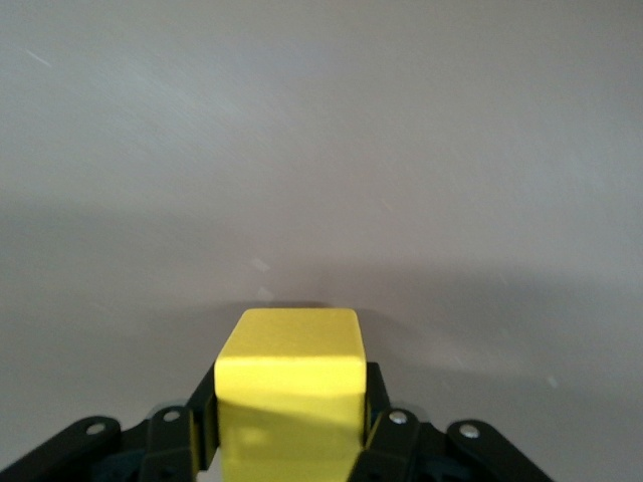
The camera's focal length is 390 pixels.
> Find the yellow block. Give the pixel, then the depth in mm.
column 289, row 387, 122 mm
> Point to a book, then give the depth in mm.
I don't see any book in this image.
